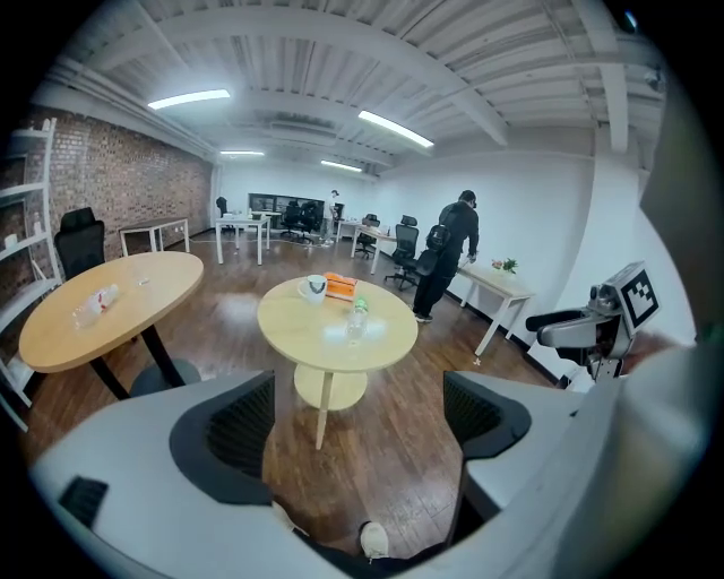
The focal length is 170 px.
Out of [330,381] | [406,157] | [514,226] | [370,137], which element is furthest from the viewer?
[406,157]

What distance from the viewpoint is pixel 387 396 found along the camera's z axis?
103.9 cm

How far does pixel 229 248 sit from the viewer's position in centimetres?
322.3

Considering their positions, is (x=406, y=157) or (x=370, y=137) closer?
(x=370, y=137)

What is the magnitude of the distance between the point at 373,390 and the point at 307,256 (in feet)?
10.52

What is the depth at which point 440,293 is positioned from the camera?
1846mm

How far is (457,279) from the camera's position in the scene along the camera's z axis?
2.85 m

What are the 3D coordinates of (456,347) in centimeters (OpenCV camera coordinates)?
(101.7, 66.4, 165.0)

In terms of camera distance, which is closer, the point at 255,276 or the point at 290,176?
the point at 255,276

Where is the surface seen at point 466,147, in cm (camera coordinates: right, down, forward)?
(184.1, -244.9, 223.6)

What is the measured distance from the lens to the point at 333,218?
5.20 m

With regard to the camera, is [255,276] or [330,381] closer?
[330,381]

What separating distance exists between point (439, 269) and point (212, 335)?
223.8 cm

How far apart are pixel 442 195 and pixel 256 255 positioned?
3.89 metres

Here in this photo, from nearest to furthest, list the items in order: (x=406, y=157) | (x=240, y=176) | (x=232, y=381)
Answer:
(x=232, y=381)
(x=406, y=157)
(x=240, y=176)

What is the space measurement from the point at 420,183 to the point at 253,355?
14.090 feet

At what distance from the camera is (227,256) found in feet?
9.20

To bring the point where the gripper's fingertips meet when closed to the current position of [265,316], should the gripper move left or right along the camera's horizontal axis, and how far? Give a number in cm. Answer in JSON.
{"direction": "left", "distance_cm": 31.4}

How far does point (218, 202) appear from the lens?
3.89 metres

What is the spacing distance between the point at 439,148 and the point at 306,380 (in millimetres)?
4308

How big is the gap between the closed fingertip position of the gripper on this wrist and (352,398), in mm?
788

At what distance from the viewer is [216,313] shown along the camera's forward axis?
4.531ft

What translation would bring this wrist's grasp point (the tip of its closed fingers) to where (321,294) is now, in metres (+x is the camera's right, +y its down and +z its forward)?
(-0.152, -0.024, 0.494)

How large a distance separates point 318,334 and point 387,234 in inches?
120.25

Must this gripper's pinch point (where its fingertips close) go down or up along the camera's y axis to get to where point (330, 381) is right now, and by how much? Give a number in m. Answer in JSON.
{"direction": "down", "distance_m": 0.309}

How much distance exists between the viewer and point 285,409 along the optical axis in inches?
32.03

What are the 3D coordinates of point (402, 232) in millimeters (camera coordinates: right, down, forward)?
(702, -946, 2875)
